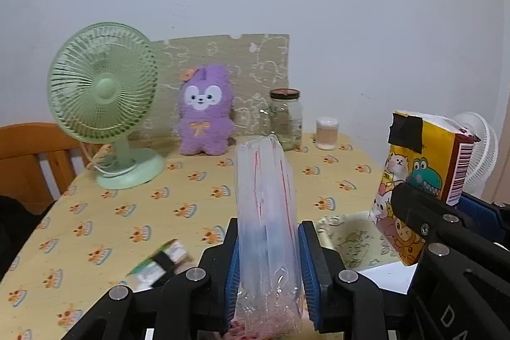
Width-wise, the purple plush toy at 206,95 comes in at 125 millimeters.
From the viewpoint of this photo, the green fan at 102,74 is 343 millimeters away.
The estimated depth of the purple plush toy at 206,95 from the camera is 585 millimeters.
